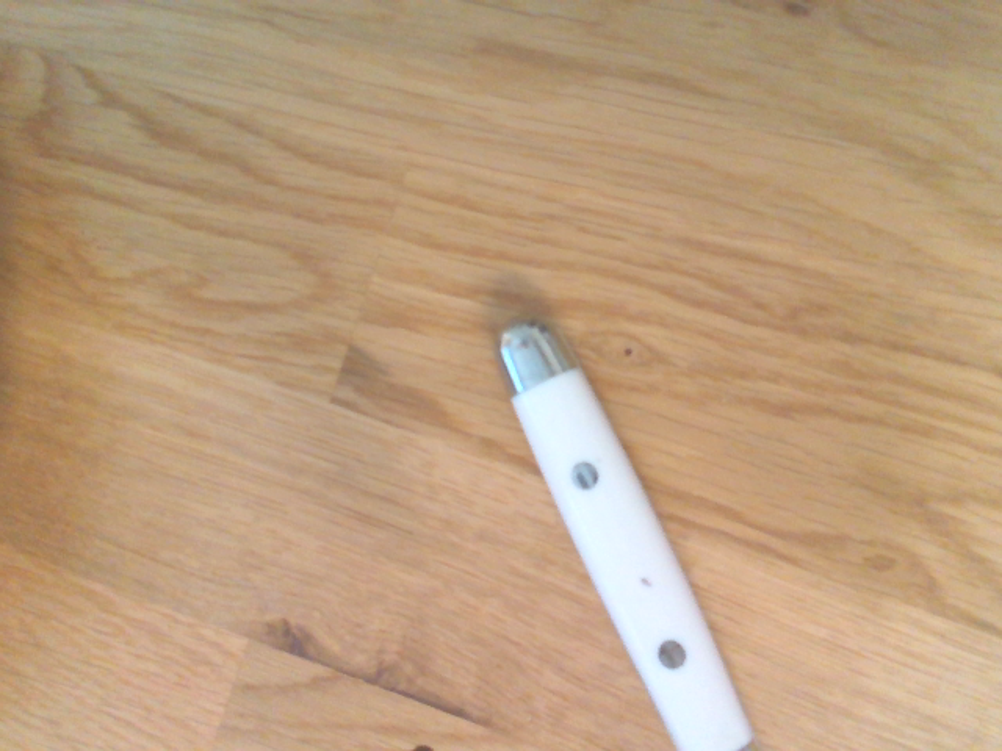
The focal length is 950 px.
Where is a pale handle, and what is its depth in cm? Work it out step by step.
Pixel: (627, 549)
Edge pixels: (583, 559), (660, 521)
Apparent span = √((660 − 583)² + (559 − 521)²) = 86 px
Actual span ≈ 1.7 cm
Depth = focal length × actual span ÷ apparent span = 950 × 1.7 ÷ 86 = 18.8 cm
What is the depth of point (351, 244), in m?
0.20
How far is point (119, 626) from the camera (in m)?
0.20
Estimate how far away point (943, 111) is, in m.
0.19
